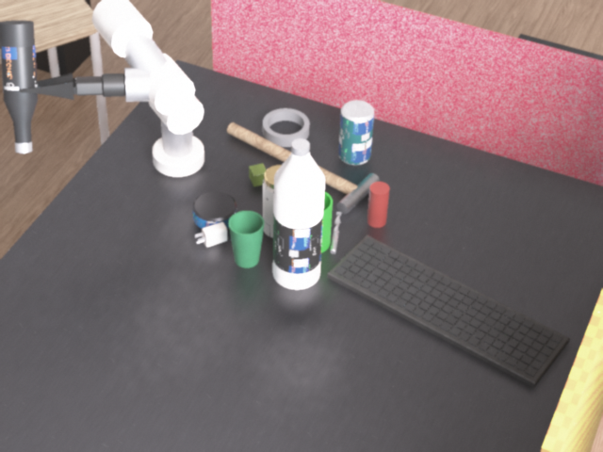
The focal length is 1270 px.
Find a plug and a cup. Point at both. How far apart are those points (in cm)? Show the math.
Plug: pixel (213, 234), depth ~ 238.2 cm
Cup: pixel (246, 237), depth ~ 229.8 cm
Difference across the image ~ 6.6 cm
Depth difference = 238.2 - 229.8 = 8.4 cm
Straight-line distance = sqrt(difference across the image**2 + depth difference**2) = sqrt(6.6**2 + 8.4**2) = 10.7 cm
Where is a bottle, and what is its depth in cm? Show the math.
Location: (19, 77)
Opposite edges: (16, 21), (23, 152)
Span in pixels = sqrt((23 - 16)**2 + (152 - 21)**2) = 131 px
Real span ~ 23.4 cm
Depth = focal length * real span / span in pixels = 1270 * 23.4 / 131 = 226.9 cm
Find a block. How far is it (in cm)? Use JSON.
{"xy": [257, 174], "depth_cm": 251.1}
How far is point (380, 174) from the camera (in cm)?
256.4
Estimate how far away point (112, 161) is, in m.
2.573
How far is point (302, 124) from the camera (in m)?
2.658
